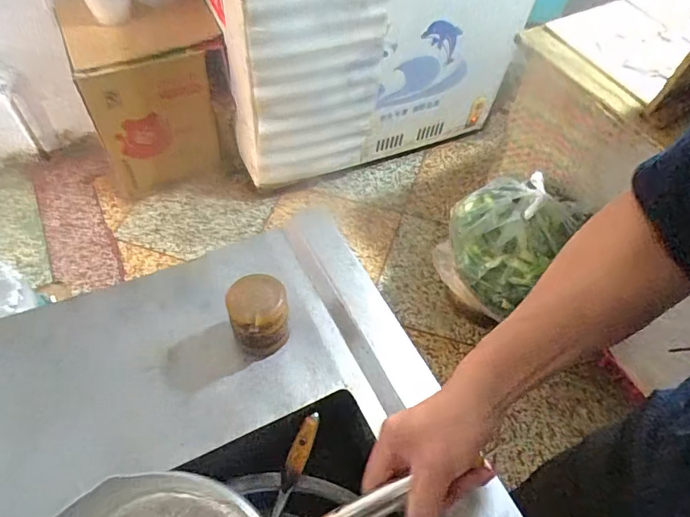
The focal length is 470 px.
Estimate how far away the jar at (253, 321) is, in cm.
58.8
